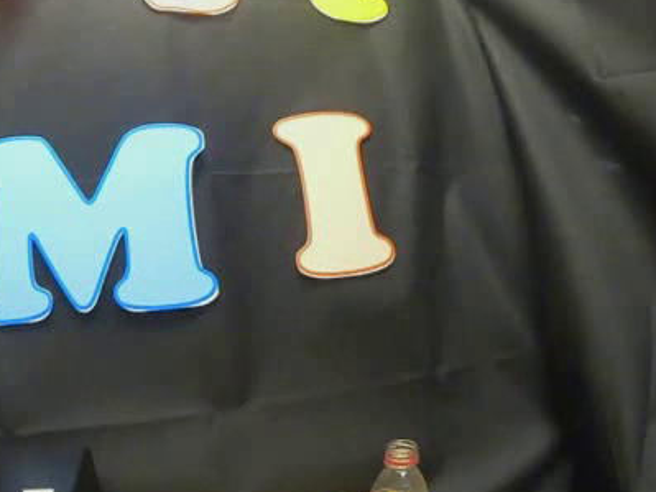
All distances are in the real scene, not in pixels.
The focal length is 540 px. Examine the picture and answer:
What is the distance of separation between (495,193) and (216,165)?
46.0 cm

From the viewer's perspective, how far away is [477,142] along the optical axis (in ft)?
2.888

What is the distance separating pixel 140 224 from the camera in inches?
26.12

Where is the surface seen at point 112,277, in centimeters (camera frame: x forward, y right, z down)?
(64.2, -27.6, 4.3)

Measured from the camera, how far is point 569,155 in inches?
32.34

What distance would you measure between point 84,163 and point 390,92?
1.668 ft

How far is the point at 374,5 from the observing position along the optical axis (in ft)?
2.975

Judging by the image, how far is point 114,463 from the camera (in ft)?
1.930

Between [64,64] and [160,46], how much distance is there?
0.485 ft

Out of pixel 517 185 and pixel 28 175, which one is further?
pixel 517 185

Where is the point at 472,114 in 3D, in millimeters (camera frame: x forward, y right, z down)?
(892, 261, -265)

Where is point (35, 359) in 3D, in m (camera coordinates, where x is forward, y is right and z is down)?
(0.583, -0.368, 0.159)

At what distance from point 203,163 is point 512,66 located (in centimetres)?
60.6

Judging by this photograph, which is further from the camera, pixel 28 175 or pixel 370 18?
pixel 370 18

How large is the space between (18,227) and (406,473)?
1.860 feet

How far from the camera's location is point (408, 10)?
941 millimetres

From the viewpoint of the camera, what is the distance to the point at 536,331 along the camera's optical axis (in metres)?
0.834

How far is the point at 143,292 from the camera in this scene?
2.126 feet

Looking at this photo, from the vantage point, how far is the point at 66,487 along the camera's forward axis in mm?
382

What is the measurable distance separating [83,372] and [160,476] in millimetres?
188

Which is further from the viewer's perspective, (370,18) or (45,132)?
(370,18)
